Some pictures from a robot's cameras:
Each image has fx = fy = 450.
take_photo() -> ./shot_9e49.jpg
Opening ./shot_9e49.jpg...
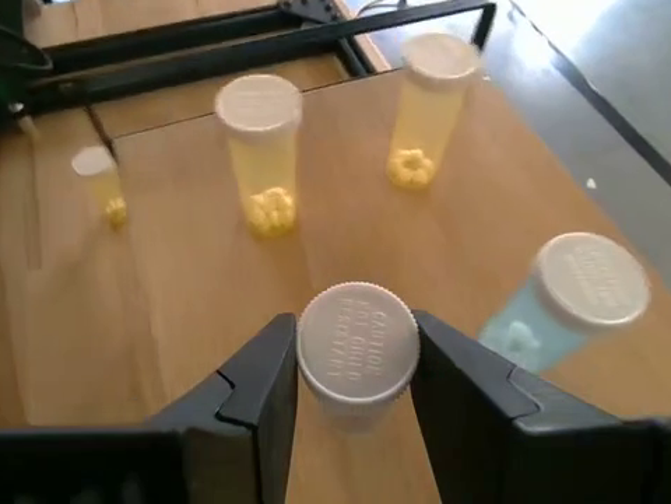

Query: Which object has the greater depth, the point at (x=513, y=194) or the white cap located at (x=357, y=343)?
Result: The point at (x=513, y=194)
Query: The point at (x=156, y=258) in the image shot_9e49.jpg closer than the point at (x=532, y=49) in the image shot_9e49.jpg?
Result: Yes
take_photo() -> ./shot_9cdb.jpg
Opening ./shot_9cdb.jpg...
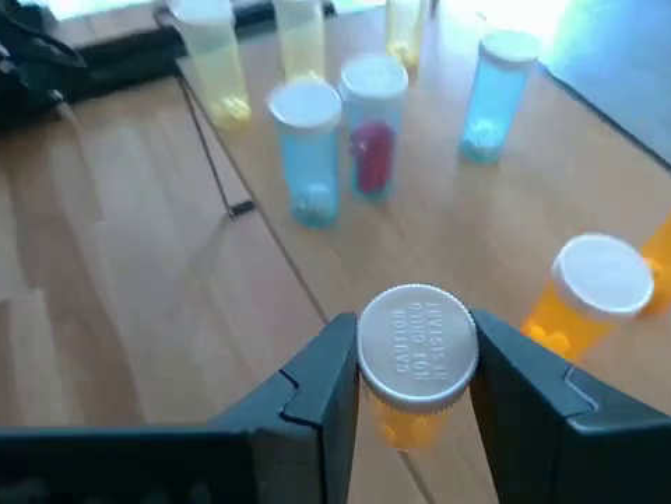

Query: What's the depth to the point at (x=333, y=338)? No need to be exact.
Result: 9 cm
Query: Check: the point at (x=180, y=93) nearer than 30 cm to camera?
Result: No
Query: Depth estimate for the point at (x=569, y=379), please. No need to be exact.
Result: 7 cm
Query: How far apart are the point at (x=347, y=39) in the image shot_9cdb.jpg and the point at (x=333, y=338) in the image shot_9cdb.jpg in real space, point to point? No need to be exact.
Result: 26 cm
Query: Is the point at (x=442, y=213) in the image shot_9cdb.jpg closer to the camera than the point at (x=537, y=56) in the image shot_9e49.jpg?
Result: Yes
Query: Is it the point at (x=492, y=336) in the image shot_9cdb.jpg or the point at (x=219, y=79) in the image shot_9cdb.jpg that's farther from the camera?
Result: The point at (x=219, y=79) in the image shot_9cdb.jpg
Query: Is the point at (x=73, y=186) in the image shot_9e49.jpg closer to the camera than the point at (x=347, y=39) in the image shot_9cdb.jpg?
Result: No
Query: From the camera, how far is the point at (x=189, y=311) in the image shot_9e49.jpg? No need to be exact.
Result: 17 cm
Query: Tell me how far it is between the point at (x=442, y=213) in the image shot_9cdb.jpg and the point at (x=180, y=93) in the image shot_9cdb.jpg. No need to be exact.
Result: 39 cm
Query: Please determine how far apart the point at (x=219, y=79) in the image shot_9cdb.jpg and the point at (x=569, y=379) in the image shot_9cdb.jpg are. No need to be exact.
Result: 22 cm
